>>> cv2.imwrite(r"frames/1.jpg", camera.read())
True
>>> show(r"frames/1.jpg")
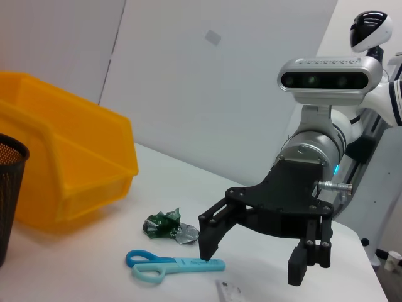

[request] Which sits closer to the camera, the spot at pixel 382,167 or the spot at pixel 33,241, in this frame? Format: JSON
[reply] {"result": "spot at pixel 33,241"}
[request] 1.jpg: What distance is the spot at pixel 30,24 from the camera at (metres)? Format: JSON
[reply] {"result_m": 0.559}
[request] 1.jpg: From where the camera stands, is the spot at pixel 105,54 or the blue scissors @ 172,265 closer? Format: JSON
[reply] {"result": "blue scissors @ 172,265"}
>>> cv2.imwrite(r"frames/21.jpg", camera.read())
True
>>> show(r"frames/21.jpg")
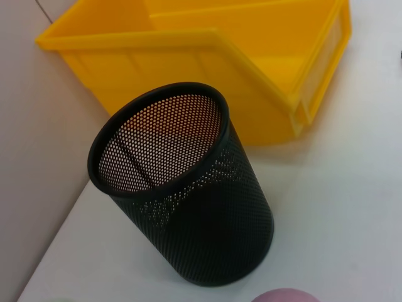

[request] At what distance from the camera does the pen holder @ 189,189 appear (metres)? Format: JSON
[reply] {"result_m": 0.183}
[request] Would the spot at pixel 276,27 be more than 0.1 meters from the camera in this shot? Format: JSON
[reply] {"result": true}
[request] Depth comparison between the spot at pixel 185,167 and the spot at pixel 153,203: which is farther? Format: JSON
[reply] {"result": "spot at pixel 185,167"}
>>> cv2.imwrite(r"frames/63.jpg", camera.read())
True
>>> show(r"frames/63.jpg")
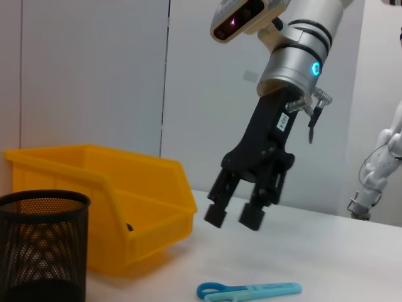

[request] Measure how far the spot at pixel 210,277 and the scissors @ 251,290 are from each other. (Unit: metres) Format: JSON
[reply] {"result_m": 0.060}
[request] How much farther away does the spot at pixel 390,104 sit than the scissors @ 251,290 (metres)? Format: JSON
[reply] {"result_m": 1.809}
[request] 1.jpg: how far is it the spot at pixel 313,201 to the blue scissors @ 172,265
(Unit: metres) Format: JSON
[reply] {"result_m": 0.171}
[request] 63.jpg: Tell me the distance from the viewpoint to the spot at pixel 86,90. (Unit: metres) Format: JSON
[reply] {"result_m": 0.633}
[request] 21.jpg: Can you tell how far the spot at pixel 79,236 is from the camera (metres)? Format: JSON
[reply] {"result_m": 0.327}
